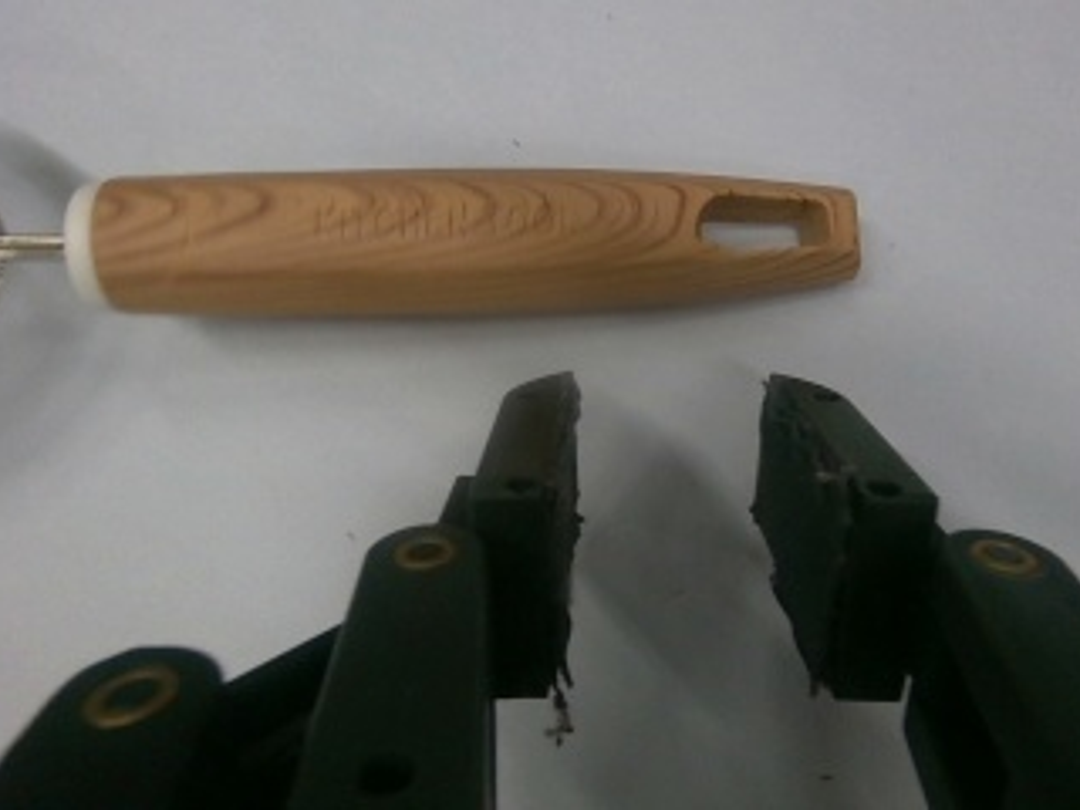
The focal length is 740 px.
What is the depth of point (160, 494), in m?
0.12
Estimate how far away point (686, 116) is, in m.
0.14
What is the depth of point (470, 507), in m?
0.07
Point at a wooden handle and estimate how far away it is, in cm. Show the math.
Location: (362, 244)
Edge pixels: (89, 241), (855, 241)
Size in the image = 855 − 89 = 766 px
Actual size ≈ 12.0 cm
Distance from the camera = focal length × actual size ÷ size in the image = 740 × 12.0 ÷ 766 = 11.6 cm
